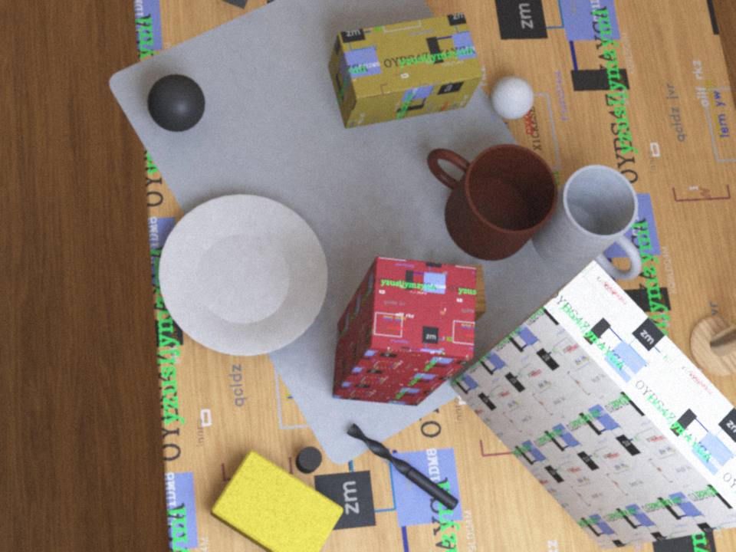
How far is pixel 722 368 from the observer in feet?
3.61

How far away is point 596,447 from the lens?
0.89 meters

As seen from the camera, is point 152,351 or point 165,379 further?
point 152,351

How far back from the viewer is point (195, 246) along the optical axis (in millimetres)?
1046

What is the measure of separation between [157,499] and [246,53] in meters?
0.88

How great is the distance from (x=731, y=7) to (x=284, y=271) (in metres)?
1.46

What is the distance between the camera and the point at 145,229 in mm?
1891

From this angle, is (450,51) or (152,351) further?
(152,351)

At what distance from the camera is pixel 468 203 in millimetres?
1029

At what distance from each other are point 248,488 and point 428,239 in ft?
0.95

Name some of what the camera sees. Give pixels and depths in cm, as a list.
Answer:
- mug (597,213): 111.2 cm
- cap (308,460): 99.2 cm

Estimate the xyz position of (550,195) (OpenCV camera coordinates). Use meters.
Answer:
(0.164, -0.073, 1.053)

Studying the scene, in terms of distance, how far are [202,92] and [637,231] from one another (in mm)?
435

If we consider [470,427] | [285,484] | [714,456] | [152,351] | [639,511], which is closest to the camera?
[714,456]

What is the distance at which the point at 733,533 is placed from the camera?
106.5cm

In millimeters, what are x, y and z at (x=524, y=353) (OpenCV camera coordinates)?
(117, 58, 880)

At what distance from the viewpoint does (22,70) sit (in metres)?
1.93

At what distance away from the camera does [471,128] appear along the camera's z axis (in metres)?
1.14
